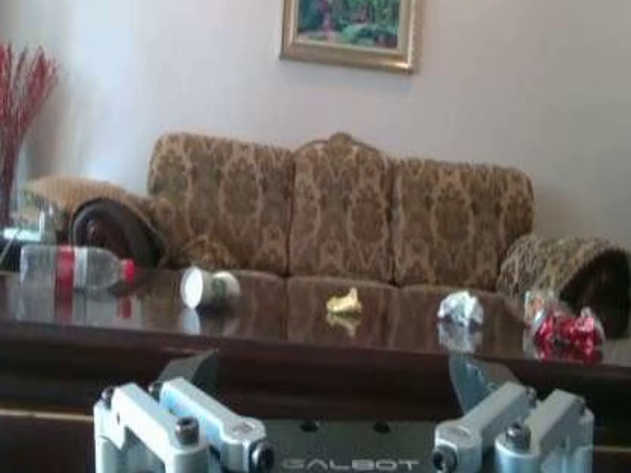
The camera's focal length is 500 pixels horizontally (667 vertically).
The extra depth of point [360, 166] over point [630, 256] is 2.2 ft.
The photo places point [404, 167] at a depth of 8.6 ft.
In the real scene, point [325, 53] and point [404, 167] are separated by 2.3 ft, point to point.
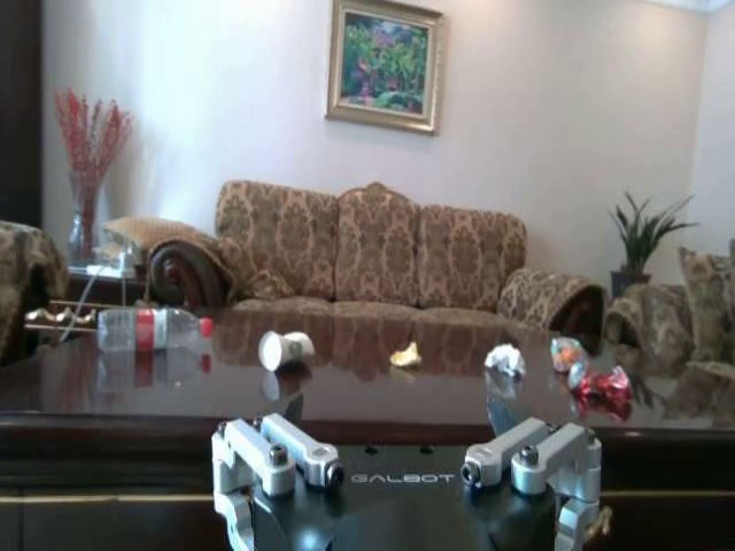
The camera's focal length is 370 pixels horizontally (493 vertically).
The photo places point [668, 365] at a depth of 3.6 ft.
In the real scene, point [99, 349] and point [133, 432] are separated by 1.1 ft, point to point.
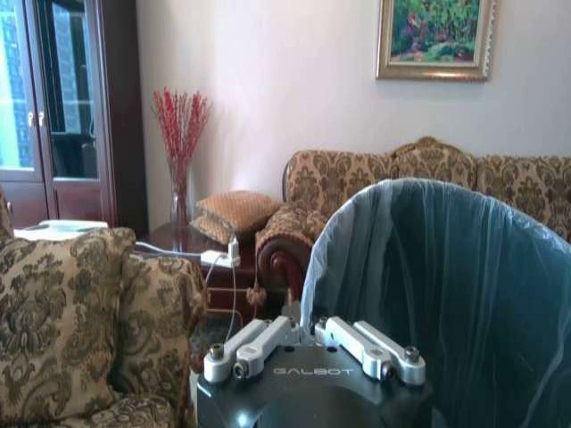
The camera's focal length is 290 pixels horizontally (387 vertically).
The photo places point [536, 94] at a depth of 6.9 ft.
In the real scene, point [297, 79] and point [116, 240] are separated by 5.3 ft, point to point.
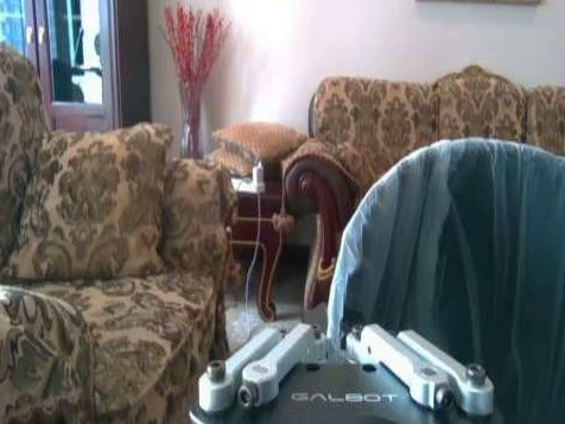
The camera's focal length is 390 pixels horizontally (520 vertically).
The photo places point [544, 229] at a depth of 0.8 ft.
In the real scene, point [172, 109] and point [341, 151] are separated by 4.5 ft, point to point.
